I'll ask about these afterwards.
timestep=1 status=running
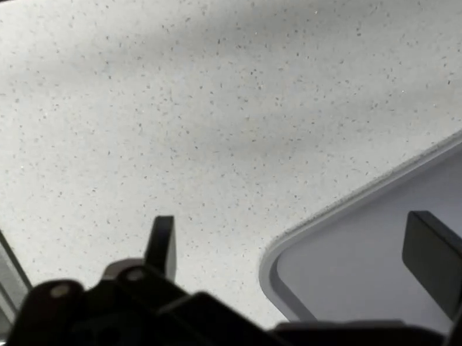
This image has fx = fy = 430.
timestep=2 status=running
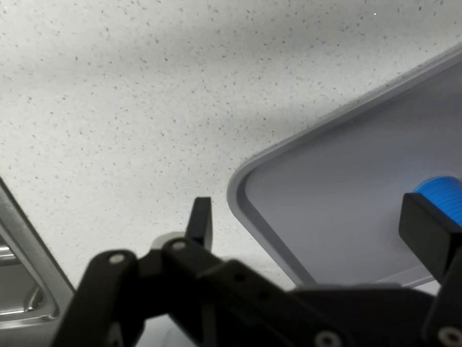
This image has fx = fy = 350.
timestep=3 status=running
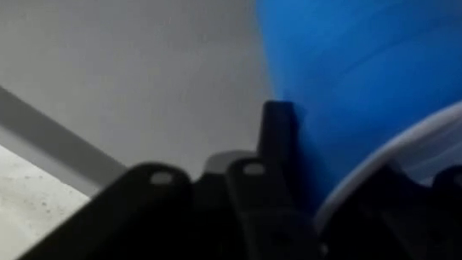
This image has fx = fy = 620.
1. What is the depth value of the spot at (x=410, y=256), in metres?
The depth of the spot at (x=410, y=256) is 0.098 m.
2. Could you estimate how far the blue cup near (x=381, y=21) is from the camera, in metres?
Seen from the camera, the blue cup near (x=381, y=21) lies at a depth of 0.141 m.
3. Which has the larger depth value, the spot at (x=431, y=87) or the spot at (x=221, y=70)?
Of the spot at (x=431, y=87) and the spot at (x=221, y=70), the more distant from the viewpoint is the spot at (x=221, y=70).
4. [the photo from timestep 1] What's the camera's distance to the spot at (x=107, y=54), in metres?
The depth of the spot at (x=107, y=54) is 0.333 m.
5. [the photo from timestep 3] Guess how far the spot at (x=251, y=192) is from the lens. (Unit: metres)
The photo places the spot at (x=251, y=192) at a depth of 0.121 m.
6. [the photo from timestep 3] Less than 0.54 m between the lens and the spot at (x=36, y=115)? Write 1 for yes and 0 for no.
1
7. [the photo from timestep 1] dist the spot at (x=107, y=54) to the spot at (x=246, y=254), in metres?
The vector from the spot at (x=107, y=54) to the spot at (x=246, y=254) has a length of 0.233 m.
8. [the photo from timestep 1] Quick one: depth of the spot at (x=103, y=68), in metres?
The estimated depth of the spot at (x=103, y=68) from the camera is 0.337 m.
